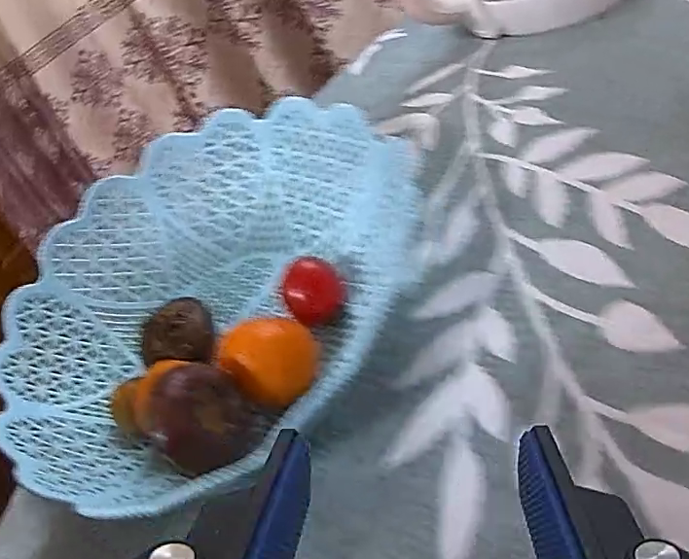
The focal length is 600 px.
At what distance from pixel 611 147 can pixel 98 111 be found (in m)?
1.14

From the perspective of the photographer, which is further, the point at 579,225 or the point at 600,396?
the point at 579,225

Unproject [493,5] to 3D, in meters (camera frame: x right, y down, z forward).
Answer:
(0.098, -0.190, 0.372)

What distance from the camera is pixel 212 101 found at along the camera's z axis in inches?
32.50

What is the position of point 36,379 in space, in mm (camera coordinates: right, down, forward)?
(-151, 47, 261)

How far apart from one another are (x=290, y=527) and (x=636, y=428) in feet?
0.37

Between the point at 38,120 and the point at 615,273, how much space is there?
1.42 metres

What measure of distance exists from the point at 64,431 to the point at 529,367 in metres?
0.20

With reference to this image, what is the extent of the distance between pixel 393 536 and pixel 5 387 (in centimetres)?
19.0

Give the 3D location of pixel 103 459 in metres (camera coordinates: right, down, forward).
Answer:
(-0.105, 0.076, 0.236)

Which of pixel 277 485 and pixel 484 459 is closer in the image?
pixel 277 485

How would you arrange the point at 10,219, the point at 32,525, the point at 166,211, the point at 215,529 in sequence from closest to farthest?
the point at 215,529 → the point at 32,525 → the point at 166,211 → the point at 10,219

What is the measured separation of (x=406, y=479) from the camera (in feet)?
0.62

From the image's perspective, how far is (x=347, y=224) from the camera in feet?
0.91

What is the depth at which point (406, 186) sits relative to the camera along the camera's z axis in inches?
8.69

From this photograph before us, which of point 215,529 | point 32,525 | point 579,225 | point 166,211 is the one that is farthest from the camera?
point 166,211

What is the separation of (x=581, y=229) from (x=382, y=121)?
0.565ft

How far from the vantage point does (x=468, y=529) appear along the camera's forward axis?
16.5cm

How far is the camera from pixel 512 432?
18.1cm

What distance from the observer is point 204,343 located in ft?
0.86

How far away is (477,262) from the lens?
0.24 meters

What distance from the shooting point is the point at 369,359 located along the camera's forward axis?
23.5 centimetres

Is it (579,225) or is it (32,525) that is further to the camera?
(32,525)
